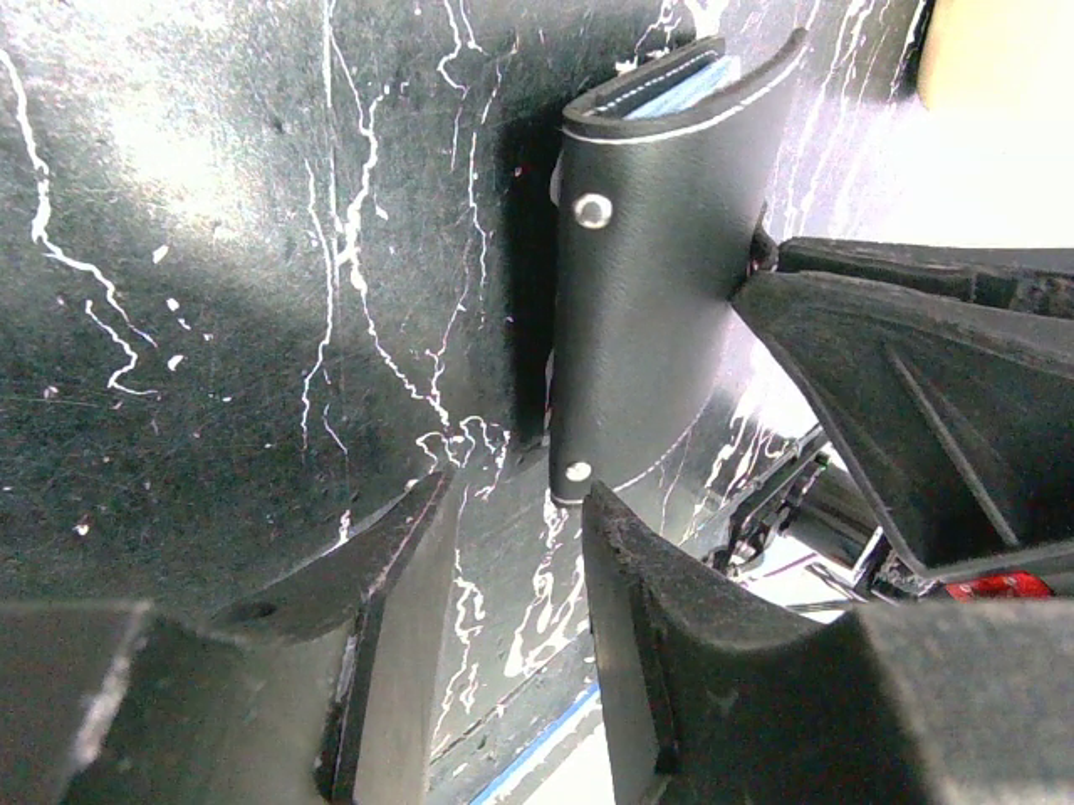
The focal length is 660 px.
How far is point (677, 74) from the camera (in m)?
0.14
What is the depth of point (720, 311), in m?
0.17
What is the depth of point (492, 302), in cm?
14.4
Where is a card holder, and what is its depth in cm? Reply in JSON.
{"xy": [662, 193], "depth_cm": 12.1}
